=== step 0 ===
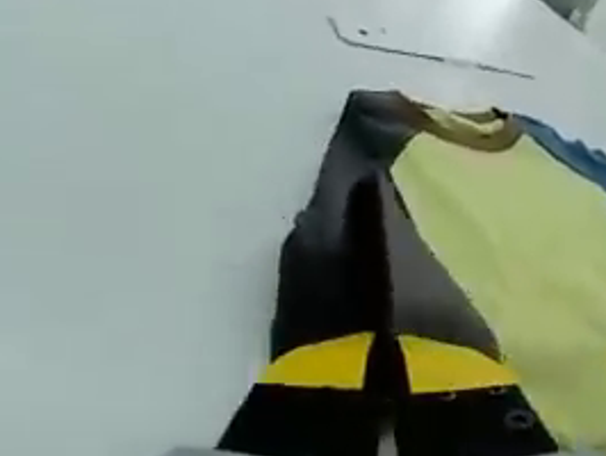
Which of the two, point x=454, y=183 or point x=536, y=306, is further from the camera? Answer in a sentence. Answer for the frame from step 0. From the camera's viewpoint, the farther of point x=454, y=183 and point x=536, y=306 is point x=454, y=183.
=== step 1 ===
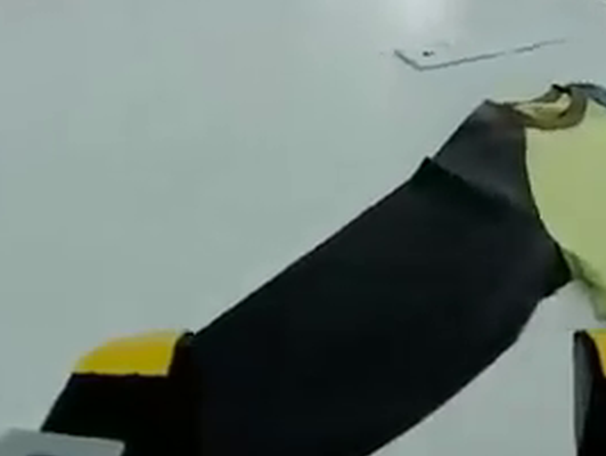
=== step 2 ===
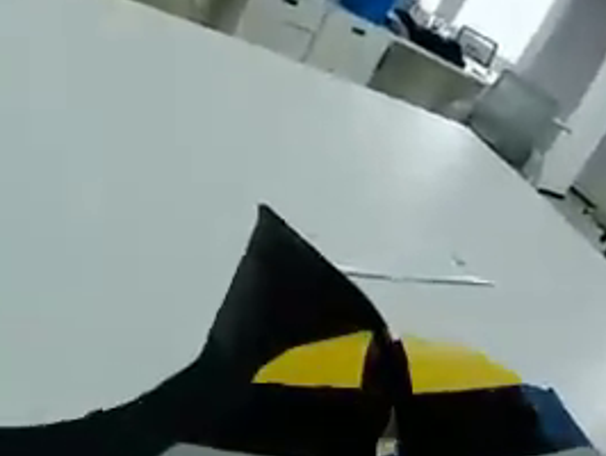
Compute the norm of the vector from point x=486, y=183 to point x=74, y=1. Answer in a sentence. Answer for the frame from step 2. The Euclidean distance from point x=486, y=183 to point x=74, y=1 measures 77 cm.
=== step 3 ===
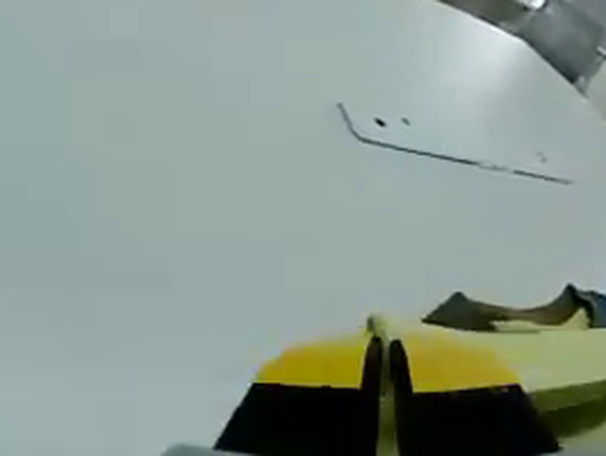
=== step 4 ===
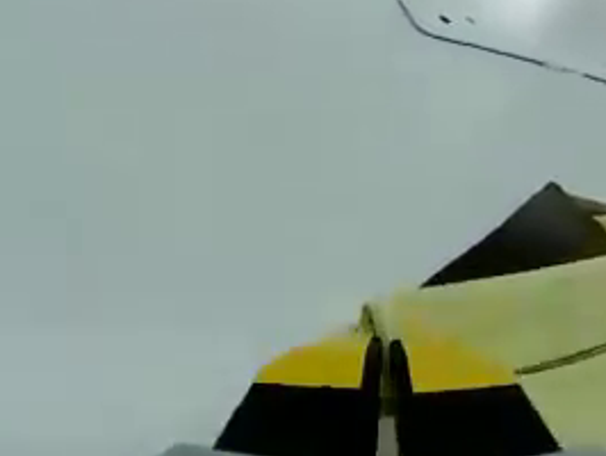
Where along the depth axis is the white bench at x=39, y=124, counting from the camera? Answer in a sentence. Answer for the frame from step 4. The image puts the white bench at x=39, y=124 at a depth of 15 cm.
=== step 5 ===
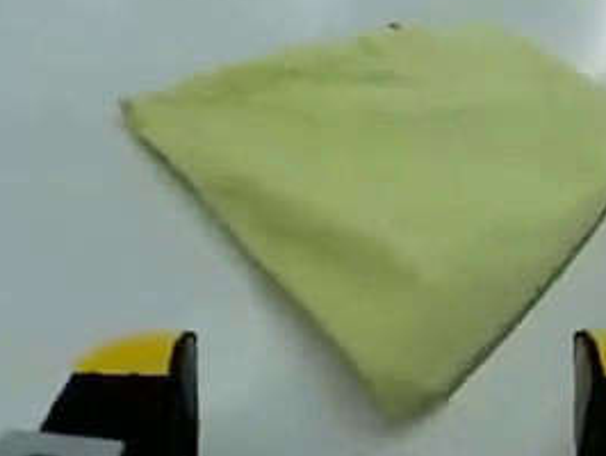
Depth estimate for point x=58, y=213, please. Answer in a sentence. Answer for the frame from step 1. The camera sees point x=58, y=213 at a depth of 33 cm.
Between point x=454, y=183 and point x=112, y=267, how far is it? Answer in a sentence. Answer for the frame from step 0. Point x=454, y=183 lies at a distance from point x=112, y=267 of about 23 cm.
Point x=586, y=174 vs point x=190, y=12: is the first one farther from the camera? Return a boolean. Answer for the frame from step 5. false
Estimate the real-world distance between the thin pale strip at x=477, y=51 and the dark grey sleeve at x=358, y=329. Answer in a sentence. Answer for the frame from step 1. The 3D distance between the thin pale strip at x=477, y=51 and the dark grey sleeve at x=358, y=329 comes to 42 cm.
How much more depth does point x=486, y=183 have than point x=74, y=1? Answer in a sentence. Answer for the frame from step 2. Point x=486, y=183 is farther from the camera than point x=74, y=1 by 21 cm.
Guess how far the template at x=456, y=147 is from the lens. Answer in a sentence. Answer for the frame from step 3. The scene depth at the template at x=456, y=147 is 41 cm.
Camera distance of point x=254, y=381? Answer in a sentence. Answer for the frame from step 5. The scene depth at point x=254, y=381 is 16 cm.
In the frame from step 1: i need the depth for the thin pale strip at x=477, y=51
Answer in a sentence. Seen from the camera, the thin pale strip at x=477, y=51 lies at a depth of 53 cm.
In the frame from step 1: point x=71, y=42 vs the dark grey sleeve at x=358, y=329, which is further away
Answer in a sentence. Checking point x=71, y=42 against the dark grey sleeve at x=358, y=329, the farther from the camera turns out to be point x=71, y=42.
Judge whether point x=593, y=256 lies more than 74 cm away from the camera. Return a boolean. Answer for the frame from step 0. false
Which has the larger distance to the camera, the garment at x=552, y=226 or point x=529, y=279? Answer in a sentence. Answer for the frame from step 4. Of the two, the garment at x=552, y=226 and point x=529, y=279, the farther is the garment at x=552, y=226.
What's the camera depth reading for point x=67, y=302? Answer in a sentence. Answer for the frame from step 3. The z-distance from the camera to point x=67, y=302 is 17 cm.
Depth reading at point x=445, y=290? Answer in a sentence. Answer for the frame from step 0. From where the picture was taken, point x=445, y=290 is about 14 cm away.
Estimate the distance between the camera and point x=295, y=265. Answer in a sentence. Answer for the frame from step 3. Point x=295, y=265 has a depth from the camera of 23 cm.
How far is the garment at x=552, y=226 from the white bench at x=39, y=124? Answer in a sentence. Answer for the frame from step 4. The direct distance between the garment at x=552, y=226 and the white bench at x=39, y=124 works out to 21 cm.
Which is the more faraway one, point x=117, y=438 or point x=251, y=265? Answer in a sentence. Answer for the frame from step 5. Of point x=117, y=438 and point x=251, y=265, the one sitting further away is point x=251, y=265.
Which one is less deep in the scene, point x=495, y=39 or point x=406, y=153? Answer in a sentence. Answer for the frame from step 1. Of point x=495, y=39 and point x=406, y=153, the one in front from the camera's view is point x=406, y=153.
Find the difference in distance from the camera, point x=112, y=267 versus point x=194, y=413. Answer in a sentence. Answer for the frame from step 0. Subtracting the depth of point x=194, y=413 from that of point x=112, y=267 gives 3 cm.
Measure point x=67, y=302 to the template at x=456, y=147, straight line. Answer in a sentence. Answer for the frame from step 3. Taking depth into account, point x=67, y=302 and the template at x=456, y=147 are 34 cm apart.
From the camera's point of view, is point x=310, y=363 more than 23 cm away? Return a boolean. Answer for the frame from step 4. false
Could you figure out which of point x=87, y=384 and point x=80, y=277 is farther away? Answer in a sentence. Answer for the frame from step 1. Measured from the camera, the farther of point x=87, y=384 and point x=80, y=277 is point x=80, y=277.
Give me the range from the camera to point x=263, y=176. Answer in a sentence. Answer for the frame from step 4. The image puts point x=263, y=176 at a depth of 17 cm.
